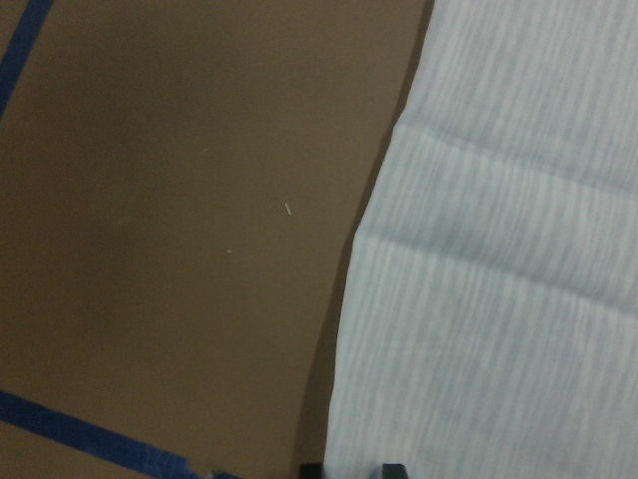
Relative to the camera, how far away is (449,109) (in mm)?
179

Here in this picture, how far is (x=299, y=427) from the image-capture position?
16.3cm

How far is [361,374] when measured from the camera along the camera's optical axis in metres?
0.165

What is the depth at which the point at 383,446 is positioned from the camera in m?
0.161

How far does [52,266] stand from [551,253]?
0.185 metres

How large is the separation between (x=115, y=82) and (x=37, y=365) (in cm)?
11.1

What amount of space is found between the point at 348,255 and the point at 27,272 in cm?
12.0

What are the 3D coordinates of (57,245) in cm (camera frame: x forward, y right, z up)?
(17.4, -9.8, -0.1)

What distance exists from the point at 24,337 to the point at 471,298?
0.164 meters

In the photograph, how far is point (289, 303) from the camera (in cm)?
16.9

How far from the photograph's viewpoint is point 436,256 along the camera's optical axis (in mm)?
172

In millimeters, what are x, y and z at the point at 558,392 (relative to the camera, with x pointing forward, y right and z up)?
(164, 85, -53)

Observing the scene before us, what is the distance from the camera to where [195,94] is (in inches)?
7.12

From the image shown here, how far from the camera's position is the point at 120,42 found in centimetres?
18.5

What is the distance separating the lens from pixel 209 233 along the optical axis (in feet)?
0.568

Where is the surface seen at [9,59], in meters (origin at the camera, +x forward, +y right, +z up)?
(0.185, -0.125, 0.073)

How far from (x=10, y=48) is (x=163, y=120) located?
0.072m

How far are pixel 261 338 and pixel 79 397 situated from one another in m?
0.069
